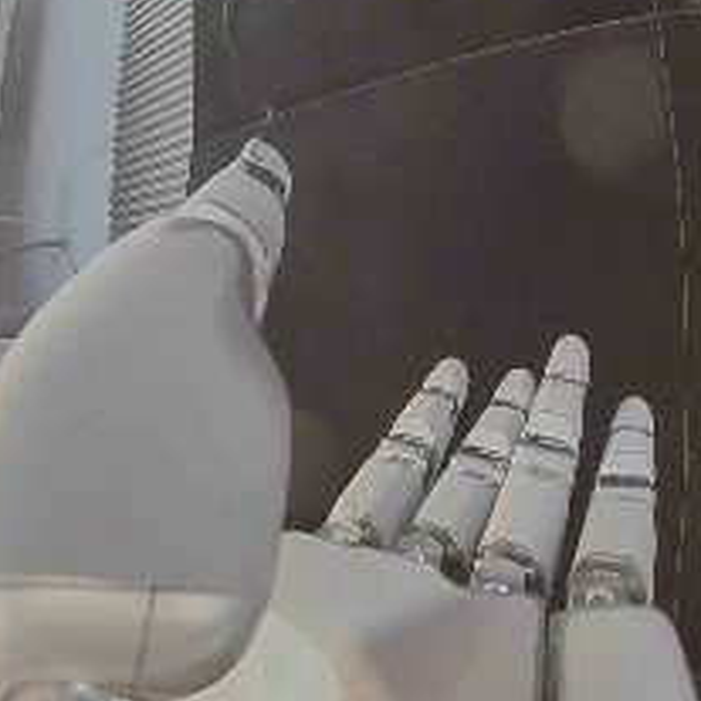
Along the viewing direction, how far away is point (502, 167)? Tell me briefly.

Somewhere near 62.9 cm.

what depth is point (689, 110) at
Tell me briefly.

Somewhere near 47.2 cm.

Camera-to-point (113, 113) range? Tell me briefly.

134.7 cm or so.

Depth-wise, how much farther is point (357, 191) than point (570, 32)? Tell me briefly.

Close to 22.5 cm.

